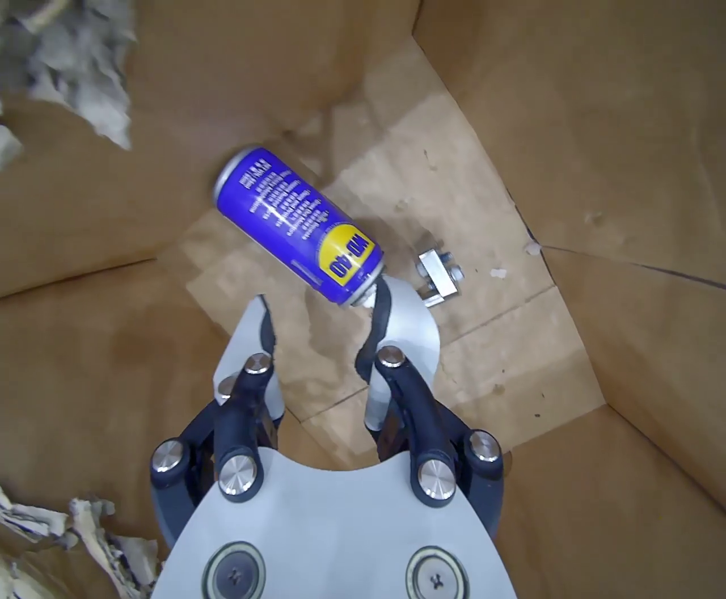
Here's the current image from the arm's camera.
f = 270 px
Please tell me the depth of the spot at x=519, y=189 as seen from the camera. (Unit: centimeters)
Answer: 15.2 cm.
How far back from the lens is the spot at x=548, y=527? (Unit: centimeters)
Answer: 15.9 cm.
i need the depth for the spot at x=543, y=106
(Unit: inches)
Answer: 4.0 in.
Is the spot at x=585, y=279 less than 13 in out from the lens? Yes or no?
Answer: Yes.
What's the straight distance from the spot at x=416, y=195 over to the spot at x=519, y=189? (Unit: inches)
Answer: 2.3 in.
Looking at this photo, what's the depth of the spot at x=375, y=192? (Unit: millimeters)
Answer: 169 mm.
